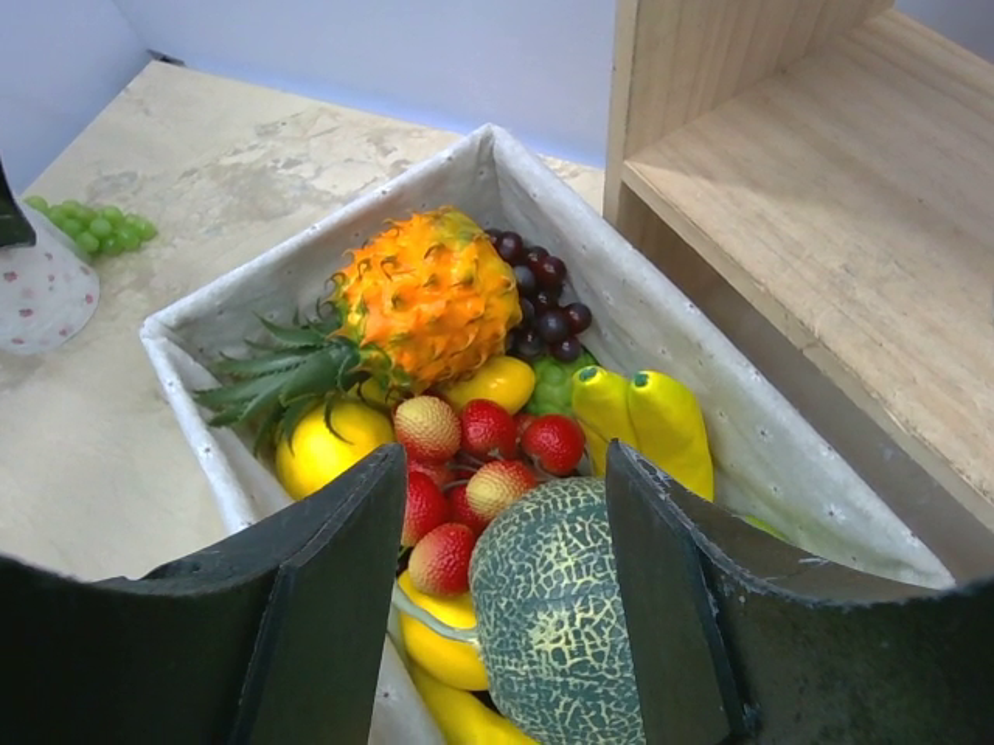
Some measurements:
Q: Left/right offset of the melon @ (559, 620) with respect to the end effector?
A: right by 2.0 cm
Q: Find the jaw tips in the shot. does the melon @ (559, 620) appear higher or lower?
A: lower
